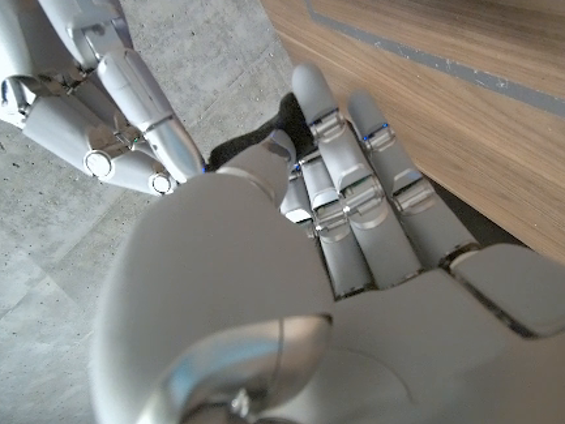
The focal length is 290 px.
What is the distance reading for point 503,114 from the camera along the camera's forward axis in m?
0.277

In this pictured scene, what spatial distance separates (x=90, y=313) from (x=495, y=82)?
1.041 meters

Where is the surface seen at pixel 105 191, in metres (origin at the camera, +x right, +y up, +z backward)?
(-0.398, 0.042, -0.730)

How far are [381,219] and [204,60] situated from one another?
2.210 feet

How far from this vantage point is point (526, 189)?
1.046ft

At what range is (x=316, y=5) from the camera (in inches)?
18.09

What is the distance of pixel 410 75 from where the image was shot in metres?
0.367

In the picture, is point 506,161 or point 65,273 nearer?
point 506,161

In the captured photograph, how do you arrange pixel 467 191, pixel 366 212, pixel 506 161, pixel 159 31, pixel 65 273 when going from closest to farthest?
1. pixel 366 212
2. pixel 506 161
3. pixel 467 191
4. pixel 159 31
5. pixel 65 273

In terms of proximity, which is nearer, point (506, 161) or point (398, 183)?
point (398, 183)

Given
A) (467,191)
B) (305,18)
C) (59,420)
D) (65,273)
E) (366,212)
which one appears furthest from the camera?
(59,420)

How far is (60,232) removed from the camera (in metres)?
0.735

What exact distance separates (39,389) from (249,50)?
3.528ft

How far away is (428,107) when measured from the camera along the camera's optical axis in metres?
0.383

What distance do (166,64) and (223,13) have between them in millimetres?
155

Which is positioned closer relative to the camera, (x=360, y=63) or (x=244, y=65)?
(x=360, y=63)

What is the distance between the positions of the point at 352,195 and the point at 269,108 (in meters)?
0.735

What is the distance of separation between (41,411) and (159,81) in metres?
1.024

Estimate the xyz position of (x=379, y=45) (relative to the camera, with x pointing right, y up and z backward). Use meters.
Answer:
(0.132, 0.207, -0.386)

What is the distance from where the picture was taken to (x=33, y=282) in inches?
30.25

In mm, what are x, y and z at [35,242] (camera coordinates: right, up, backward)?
(-536, -63, -722)

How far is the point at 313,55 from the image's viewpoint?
0.607m

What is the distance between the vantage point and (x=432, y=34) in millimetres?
291
